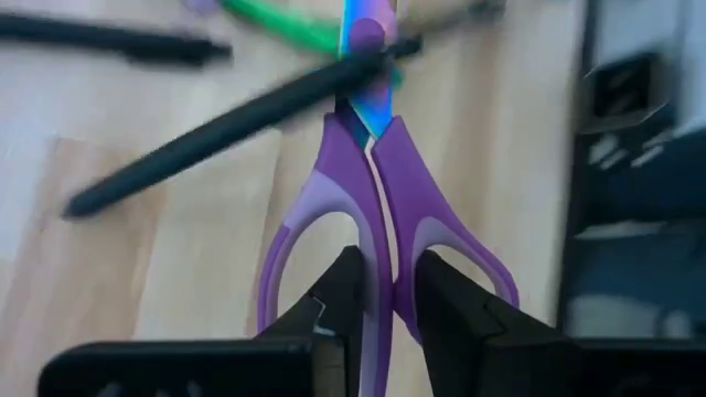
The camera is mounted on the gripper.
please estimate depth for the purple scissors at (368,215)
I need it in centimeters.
9.8 cm.
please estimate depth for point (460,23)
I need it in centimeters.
21.1 cm.
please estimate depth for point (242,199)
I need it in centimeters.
16.2 cm.
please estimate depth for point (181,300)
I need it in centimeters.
15.1 cm.
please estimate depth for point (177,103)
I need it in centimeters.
15.3 cm.
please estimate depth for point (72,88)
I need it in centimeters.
13.9 cm.
